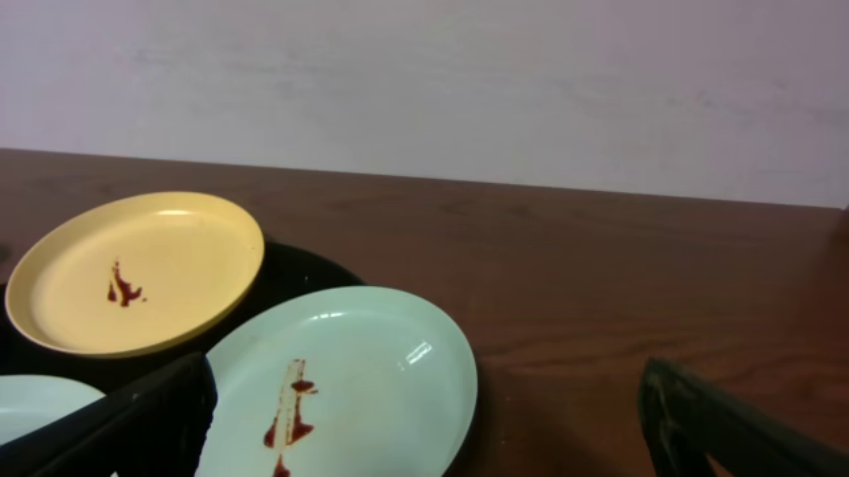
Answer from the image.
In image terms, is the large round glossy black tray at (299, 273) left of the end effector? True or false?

True.

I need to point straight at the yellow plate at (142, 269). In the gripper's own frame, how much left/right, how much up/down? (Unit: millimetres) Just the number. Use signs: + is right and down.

[-239, 106]

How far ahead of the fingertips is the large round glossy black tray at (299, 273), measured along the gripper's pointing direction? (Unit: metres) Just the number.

0.270

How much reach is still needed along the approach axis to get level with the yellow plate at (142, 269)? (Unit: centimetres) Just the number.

24.6

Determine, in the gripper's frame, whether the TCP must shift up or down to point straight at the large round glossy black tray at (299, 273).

down

